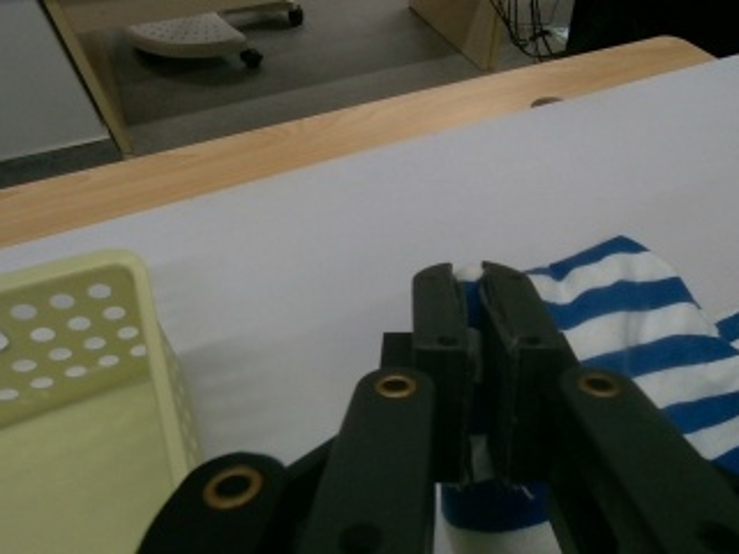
Q: Please determine how far apart the surface at (534,139) and the surface at (523,231) are. Tell me briefly.
A: 114mm
Q: Looking at this photo, what's the depth of the surface at (116,132)? Tell me briefly.
A: Around 1353mm.
Q: Tell me the distance from the viewpoint to the surface at (460,141). Tell me briefly.
A: Roughly 414mm.
Q: Could you check which is nearer to the camera, the surface at (534,139) or the surface at (469,65)? Tell me briefly.
A: That's the surface at (534,139).
Q: Are the camera and the surface at (19,75) separated by more than 2000mm? Return a boolean.
A: false
Q: Quick one: the surface at (523,231) or the surface at (45,165), which is farther out from the camera? Tell me briefly.
A: The surface at (45,165) is the farther one.
Q: How far is it from the surface at (19,75) over to the surface at (116,132)? Tell me briefly.
A: I get 226mm.
